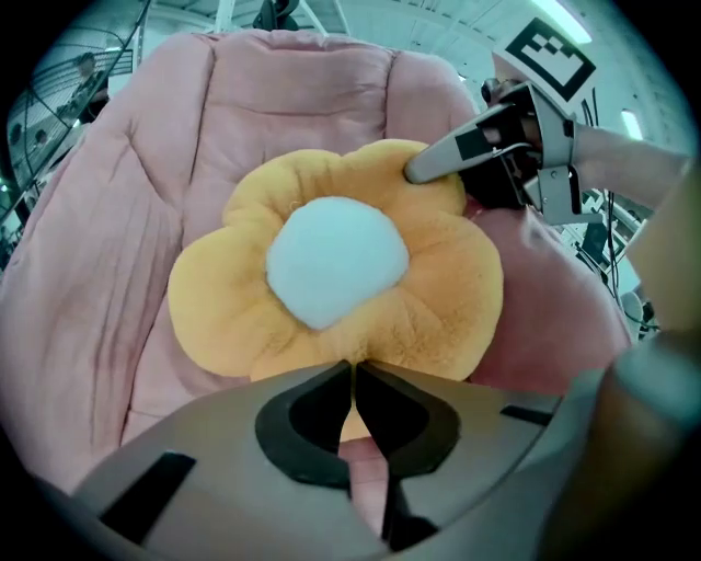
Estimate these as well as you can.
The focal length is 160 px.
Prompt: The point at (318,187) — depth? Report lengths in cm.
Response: The point at (318,187) sits about 13.6 cm away.

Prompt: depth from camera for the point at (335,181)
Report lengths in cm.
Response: The camera is 13.7 cm from the point at (335,181).

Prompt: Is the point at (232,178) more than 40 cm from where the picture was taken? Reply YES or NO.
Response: NO

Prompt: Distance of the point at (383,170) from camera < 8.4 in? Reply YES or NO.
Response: YES

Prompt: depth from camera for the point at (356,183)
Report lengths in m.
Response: The camera is 0.138 m from the point at (356,183).

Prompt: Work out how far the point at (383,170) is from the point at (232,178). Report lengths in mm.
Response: Somewhere around 238 mm.

